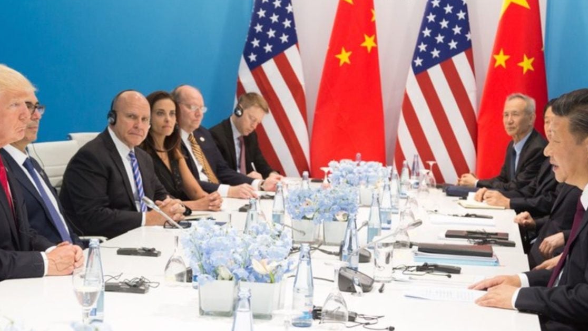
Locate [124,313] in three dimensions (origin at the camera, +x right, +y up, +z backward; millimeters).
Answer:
(-493, -432, -2748)

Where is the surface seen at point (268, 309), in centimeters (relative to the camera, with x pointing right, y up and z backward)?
(-7, -41, -272)

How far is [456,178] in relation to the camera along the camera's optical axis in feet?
25.2

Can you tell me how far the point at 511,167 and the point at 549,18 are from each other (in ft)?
4.59

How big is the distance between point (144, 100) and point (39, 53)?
3.13 meters

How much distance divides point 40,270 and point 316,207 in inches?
51.6

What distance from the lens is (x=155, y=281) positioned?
3246 mm

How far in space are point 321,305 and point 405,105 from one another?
4.94 metres

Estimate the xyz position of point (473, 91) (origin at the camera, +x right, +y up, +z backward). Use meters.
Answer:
(1.45, 0.60, -7.61)

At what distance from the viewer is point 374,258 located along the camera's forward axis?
3.40m

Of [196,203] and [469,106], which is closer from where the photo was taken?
[196,203]

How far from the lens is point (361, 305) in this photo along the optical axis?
300cm

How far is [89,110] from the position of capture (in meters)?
8.03

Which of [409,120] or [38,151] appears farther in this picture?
[409,120]

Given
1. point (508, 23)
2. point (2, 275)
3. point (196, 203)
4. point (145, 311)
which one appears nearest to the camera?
point (145, 311)

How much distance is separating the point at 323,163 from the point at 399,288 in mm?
4514

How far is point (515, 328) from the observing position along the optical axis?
2.79 m

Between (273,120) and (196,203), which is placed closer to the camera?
(196,203)

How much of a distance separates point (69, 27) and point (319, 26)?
2.10 m

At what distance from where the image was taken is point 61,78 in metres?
8.01

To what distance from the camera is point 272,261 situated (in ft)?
8.89

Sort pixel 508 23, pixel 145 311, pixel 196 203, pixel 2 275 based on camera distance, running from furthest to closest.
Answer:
pixel 508 23, pixel 196 203, pixel 2 275, pixel 145 311

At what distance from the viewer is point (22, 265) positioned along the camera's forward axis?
10.9ft
